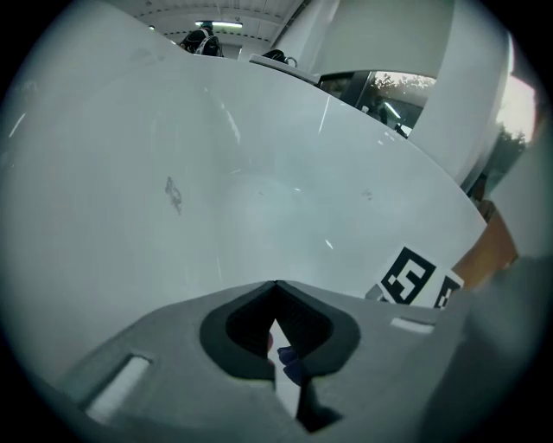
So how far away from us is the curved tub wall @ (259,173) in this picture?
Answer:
639 millimeters
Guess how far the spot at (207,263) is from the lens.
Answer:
259 millimeters
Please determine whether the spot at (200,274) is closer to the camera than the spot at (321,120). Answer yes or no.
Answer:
yes
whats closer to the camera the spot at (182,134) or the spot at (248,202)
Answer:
the spot at (182,134)
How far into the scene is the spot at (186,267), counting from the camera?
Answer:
178 millimeters
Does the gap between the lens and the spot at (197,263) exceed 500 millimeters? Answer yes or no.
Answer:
no
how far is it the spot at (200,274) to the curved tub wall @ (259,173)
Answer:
545 millimeters
